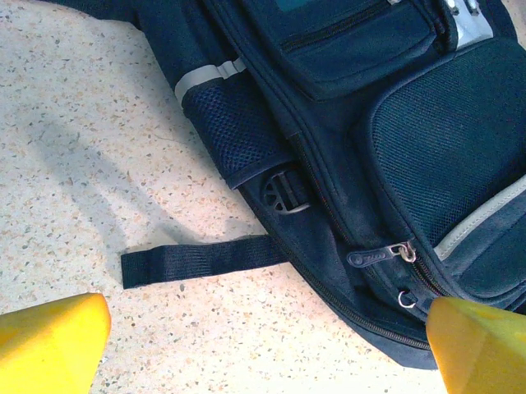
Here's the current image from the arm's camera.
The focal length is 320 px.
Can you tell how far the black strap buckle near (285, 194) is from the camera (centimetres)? 22.4 cm.
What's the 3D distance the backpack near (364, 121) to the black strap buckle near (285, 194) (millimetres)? 71 mm.
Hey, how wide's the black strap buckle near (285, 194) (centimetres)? 3.1 cm.
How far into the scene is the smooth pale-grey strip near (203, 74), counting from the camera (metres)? 0.219 m.
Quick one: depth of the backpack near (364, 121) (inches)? 7.8 in.
